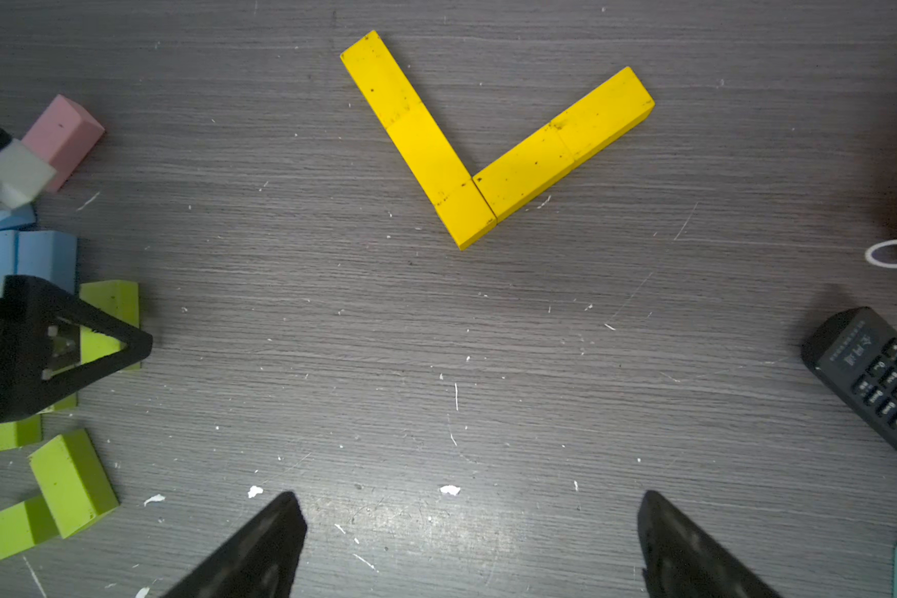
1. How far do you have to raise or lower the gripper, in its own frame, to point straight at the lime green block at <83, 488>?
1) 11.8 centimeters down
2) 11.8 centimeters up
1)
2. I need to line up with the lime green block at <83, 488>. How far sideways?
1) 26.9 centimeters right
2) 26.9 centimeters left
2)
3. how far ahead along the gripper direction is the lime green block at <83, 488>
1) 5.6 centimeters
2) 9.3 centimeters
2)
